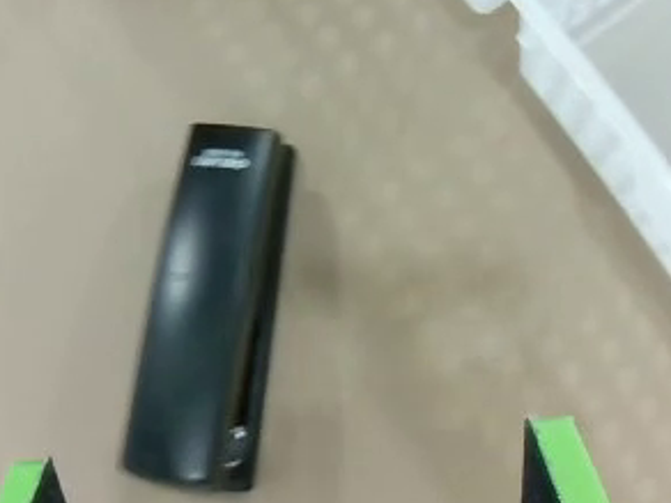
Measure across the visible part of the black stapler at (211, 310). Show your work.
Real size ≈ 10.9 cm
Edge pixels: (185, 485), (240, 127)
Size in the image = √((240 − 185)² + (485 − 127)²) = 362 px
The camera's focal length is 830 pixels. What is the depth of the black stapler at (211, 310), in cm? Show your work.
Depth = focal length × real size ÷ size in the image = 830 × 10.9 ÷ 362 = 25.0 cm
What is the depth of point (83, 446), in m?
0.29
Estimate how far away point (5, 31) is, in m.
0.32
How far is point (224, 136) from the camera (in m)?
0.26
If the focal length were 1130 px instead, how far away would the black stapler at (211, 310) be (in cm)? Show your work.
Depth = focal length × real size ÷ size in the image = 1130 × 10.9 ÷ 362 = 34.0 cm
